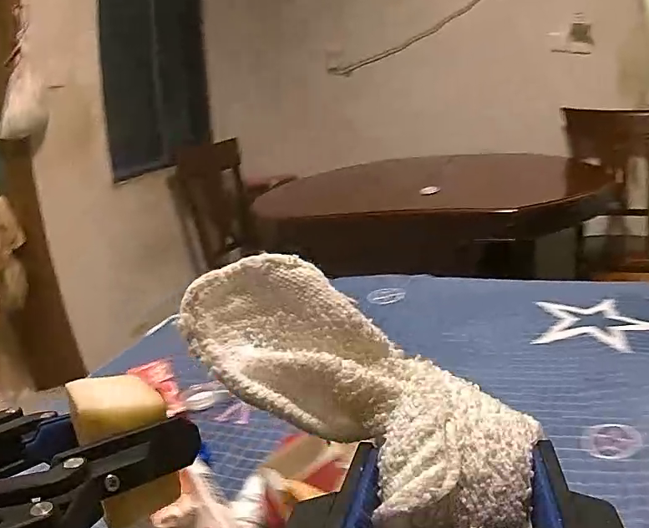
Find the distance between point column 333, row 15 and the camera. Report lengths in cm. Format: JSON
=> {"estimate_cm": 267.5}
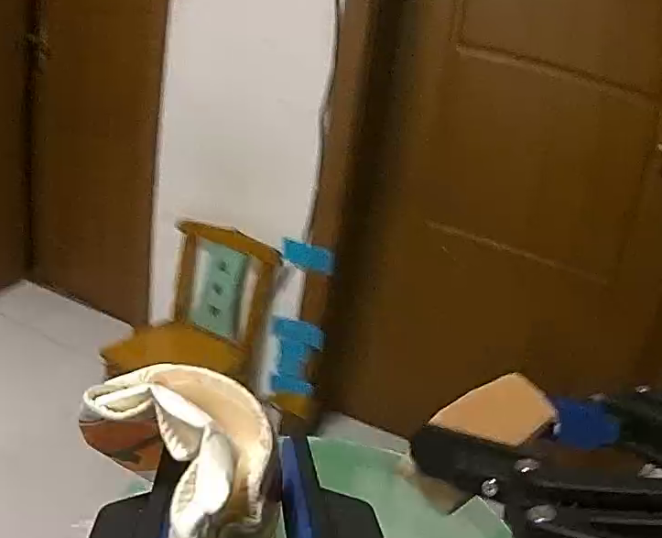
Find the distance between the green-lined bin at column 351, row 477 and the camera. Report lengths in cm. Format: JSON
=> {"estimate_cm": 37.8}
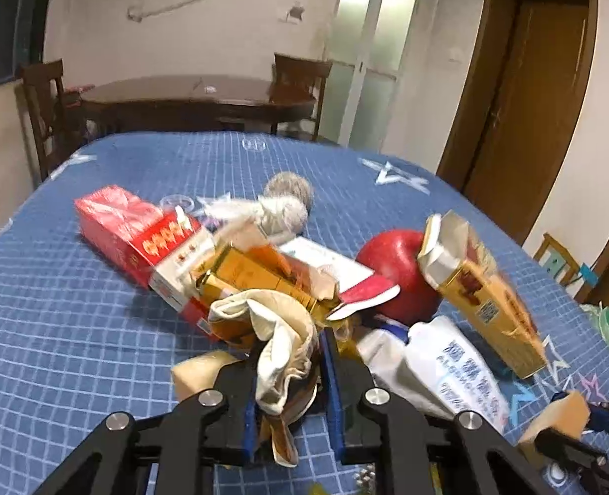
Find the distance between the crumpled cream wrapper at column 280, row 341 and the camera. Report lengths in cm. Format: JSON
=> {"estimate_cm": 9.9}
